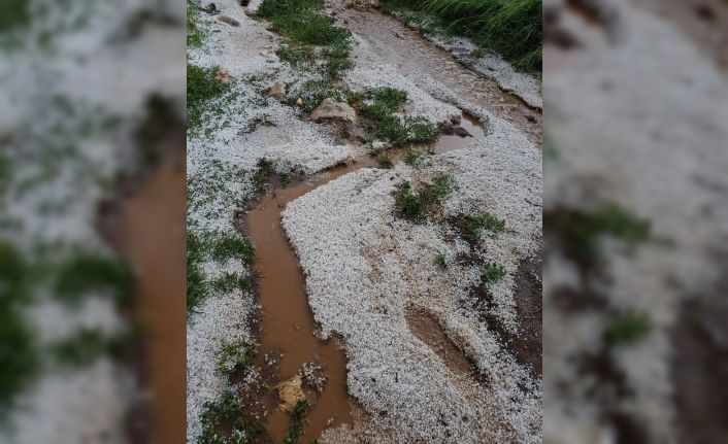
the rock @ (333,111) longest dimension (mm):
230
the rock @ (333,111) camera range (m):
3.217
